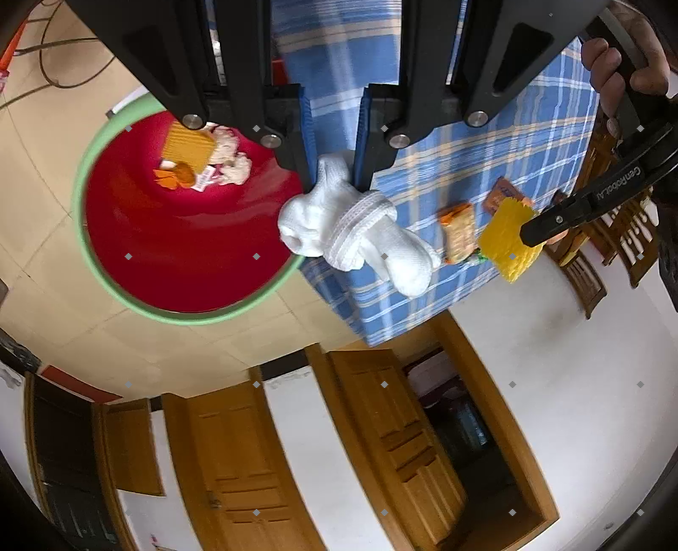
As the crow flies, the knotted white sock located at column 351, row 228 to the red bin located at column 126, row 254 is 27cm.
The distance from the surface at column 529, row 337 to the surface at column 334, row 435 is 141cm.
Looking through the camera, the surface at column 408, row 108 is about 6cm away.
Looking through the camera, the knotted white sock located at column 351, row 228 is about 11cm away.
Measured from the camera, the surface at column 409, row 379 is 305cm away.
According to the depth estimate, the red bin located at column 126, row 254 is 22cm from the camera.
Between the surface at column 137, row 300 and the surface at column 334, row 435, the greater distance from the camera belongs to the surface at column 334, row 435.
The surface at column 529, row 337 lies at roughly 134cm from the camera.
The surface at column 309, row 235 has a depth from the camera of 13cm.
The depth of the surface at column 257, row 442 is 145cm.
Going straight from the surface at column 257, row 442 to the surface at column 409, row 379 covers 222cm.
